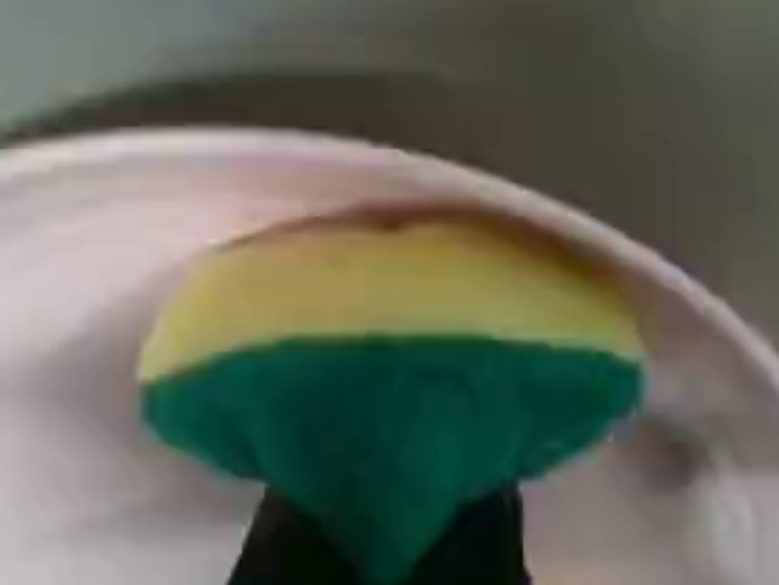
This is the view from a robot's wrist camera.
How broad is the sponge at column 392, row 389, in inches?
Maybe 2.1 inches.
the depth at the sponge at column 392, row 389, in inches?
The depth is 5.2 inches.
